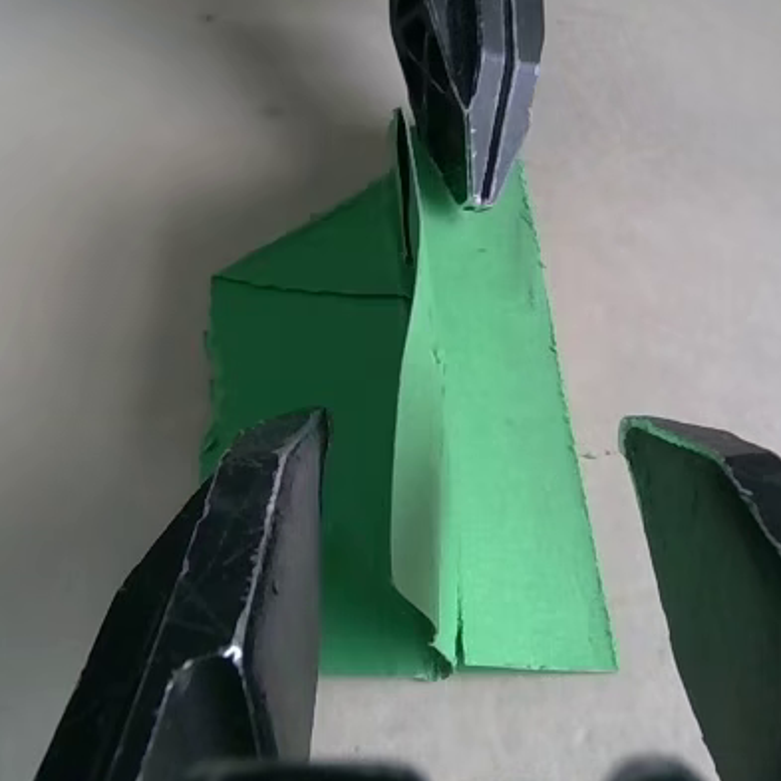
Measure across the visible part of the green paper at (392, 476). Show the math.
Real size ≈ 9.1 cm
Endpoints: (342, 205), (430, 676)
Apparent size = √((430 − 342)² + (676 − 205)²) = 479 px
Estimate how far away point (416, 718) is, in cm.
12.1
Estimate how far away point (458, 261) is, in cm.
16.8
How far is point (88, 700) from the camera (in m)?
0.06
